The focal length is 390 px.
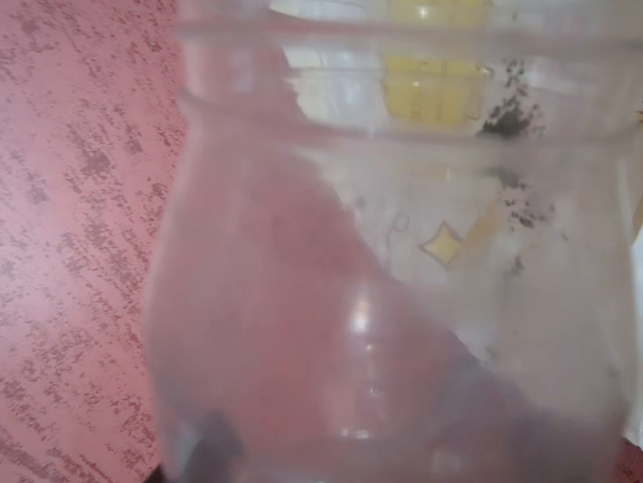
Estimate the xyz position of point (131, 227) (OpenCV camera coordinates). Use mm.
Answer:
(-186, -15, 423)

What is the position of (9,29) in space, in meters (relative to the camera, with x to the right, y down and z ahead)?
(-0.253, -0.164, 0.342)

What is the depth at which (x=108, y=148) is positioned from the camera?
394mm

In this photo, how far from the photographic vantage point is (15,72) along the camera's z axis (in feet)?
1.16

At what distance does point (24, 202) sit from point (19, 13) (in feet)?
0.49

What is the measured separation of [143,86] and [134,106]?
1.9cm

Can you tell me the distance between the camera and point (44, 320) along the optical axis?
1.368 feet

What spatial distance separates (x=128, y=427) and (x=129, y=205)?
9.22 inches

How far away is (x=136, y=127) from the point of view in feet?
1.30

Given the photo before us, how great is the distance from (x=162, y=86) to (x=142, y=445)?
0.37m

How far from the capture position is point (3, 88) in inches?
13.87

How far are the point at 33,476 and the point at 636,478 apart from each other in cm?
69.4

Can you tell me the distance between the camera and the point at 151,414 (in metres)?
0.49

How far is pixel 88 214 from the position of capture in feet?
1.33

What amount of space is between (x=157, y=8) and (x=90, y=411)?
1.268 ft

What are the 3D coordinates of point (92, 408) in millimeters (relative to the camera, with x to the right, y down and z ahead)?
(-233, 159, 461)

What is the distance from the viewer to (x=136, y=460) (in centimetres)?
50.0

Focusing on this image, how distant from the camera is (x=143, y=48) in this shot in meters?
0.38
